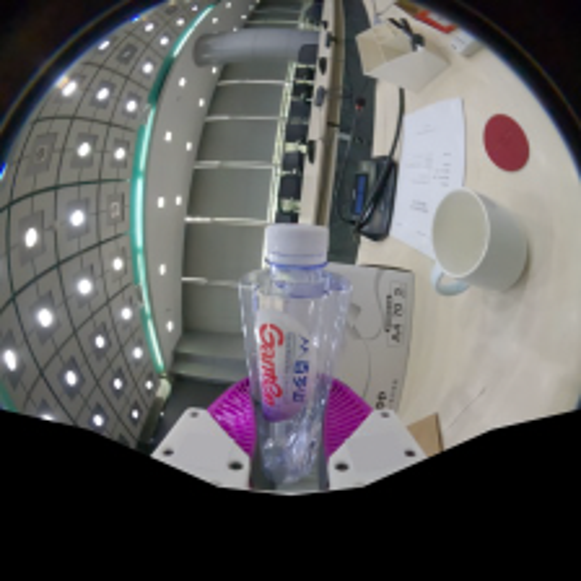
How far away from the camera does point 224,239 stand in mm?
4870

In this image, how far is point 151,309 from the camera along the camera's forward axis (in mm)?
3431

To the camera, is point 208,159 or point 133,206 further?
point 208,159

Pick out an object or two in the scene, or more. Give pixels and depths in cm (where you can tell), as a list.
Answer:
- bench (535, 312)
- white box (385, 307): 35.1 cm

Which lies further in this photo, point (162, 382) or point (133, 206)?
point (162, 382)

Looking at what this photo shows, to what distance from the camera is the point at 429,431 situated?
239 millimetres

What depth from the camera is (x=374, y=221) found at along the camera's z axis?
1.621ft

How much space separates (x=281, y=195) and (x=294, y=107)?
2.280m

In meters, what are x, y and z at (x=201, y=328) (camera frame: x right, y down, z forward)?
(-2.258, 0.965, 5.267)

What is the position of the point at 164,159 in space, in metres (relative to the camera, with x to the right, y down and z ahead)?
(-2.222, -2.266, 2.991)

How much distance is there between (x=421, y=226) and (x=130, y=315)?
357.4 centimetres

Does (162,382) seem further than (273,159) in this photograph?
No

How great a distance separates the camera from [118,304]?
2.355 meters

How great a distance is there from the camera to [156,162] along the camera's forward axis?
108.69 inches

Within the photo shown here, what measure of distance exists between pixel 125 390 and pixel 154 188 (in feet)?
10.523

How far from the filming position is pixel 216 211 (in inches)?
185.80

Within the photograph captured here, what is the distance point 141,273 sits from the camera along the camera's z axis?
3160 mm

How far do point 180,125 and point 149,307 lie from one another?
3.487 meters
